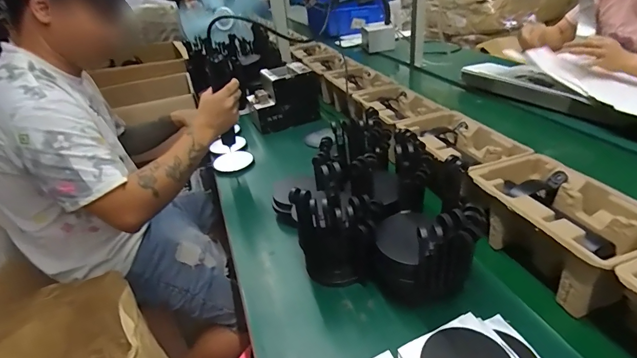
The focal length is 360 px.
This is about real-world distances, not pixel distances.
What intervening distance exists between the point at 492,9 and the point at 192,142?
1.99 metres

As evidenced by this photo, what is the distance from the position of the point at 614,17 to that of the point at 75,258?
1591mm

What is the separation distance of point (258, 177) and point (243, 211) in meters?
0.11

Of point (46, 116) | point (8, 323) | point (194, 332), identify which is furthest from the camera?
point (194, 332)

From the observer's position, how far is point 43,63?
72.8 centimetres

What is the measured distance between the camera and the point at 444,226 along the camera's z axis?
387 mm

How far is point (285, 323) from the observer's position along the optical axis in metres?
0.51

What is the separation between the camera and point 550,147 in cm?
105.6

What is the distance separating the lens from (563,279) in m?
0.46

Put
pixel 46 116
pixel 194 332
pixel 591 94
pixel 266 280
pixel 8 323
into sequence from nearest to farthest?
pixel 266 280
pixel 46 116
pixel 8 323
pixel 591 94
pixel 194 332

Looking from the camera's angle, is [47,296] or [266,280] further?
[47,296]

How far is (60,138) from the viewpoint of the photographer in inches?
25.24

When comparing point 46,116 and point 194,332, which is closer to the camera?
point 46,116

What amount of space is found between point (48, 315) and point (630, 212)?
1.10 meters

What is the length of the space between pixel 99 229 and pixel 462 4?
229.9 centimetres

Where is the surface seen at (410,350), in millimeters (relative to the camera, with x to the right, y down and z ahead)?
(105, 196, 417)

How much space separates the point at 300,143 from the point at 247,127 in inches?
7.10

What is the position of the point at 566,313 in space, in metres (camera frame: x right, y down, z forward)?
(0.322, 0.175, 0.472)

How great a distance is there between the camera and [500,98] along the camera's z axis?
3.567 ft

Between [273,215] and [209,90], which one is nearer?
[273,215]

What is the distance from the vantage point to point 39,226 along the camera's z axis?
785 millimetres

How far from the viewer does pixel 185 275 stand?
34.85 inches

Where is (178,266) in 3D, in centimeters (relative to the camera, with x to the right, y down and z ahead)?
(-33.8, 21.1, 88.3)
